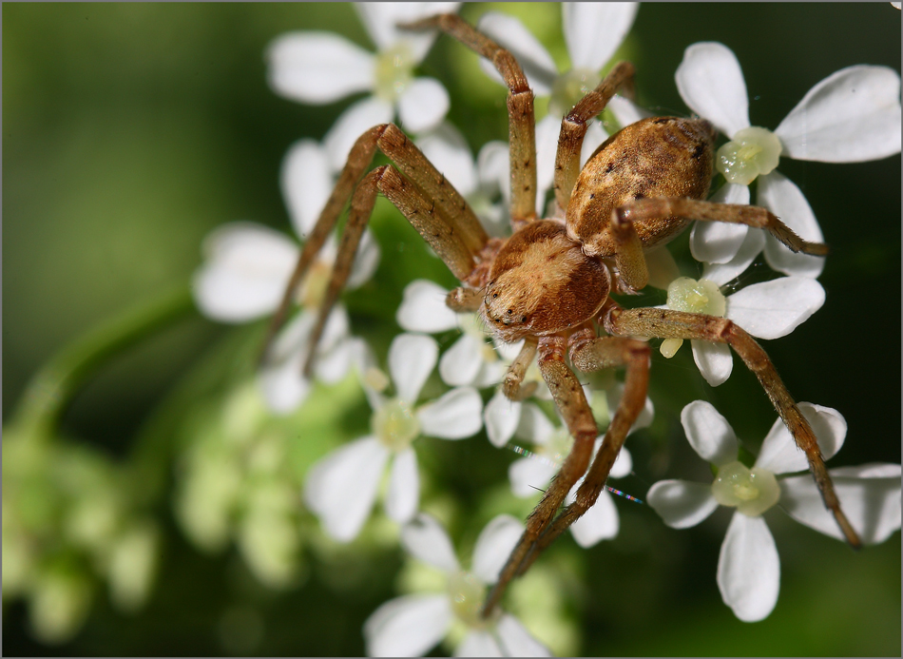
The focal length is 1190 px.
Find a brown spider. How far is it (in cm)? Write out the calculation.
Position in the image: (565, 266)
Edges: (413, 24), (850, 542)
Size in pixels = sqrt((850 - 413)^2 + (542 - 24)^2) = 678 px
Physical size: about 1.3 cm
Depth = focal length * physical size / size in pixels = 1190 * 1.3 / 678 = 2.3 cm
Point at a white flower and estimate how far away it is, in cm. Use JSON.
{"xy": [267, 275], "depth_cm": 2.8}
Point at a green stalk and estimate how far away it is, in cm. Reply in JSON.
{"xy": [91, 358], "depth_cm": 2.6}
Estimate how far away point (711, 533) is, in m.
0.027
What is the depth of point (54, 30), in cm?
3.3
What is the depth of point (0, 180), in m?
0.033
